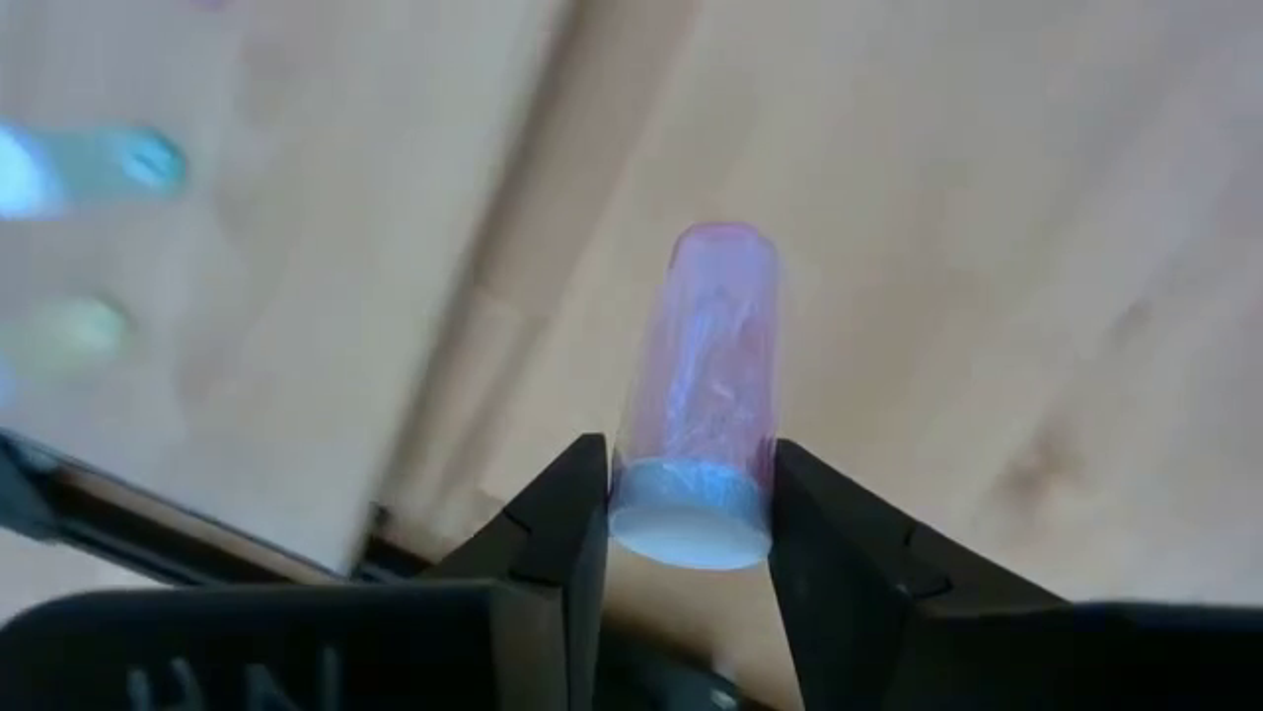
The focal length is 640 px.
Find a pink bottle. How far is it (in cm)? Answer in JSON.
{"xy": [691, 496], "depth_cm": 8.8}
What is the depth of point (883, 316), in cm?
29.8
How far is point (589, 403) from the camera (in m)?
0.325
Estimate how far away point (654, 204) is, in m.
0.287
